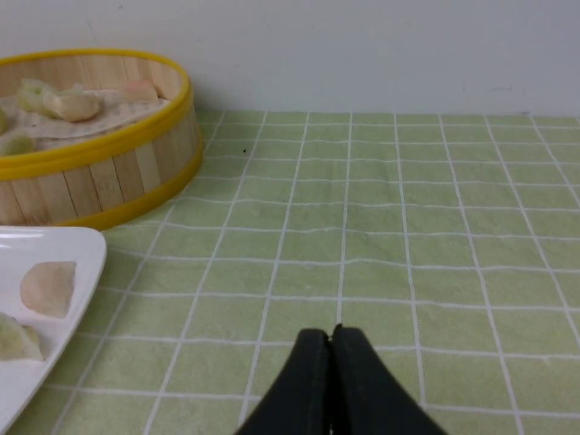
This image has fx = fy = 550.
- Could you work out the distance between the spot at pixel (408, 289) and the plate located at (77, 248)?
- They're about 224 millimeters apart.
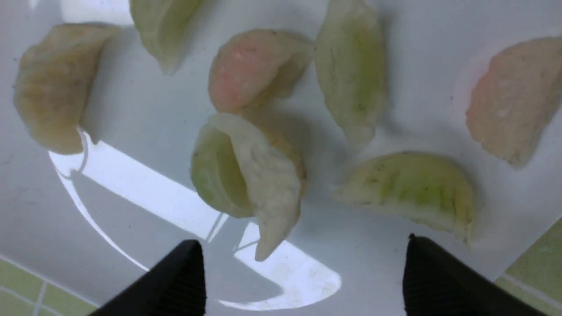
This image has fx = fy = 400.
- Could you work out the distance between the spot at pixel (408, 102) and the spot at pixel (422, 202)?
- They're about 37 millimeters apart.
